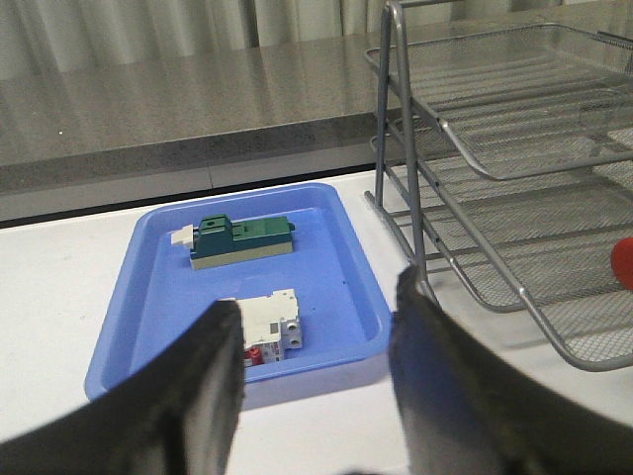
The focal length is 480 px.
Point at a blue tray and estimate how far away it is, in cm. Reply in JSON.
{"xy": [159, 297], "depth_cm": 53.3}
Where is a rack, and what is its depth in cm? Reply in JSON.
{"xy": [510, 172], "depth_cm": 36.7}
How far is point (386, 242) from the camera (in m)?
0.586
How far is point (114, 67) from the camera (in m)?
1.152
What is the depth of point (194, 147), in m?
0.701
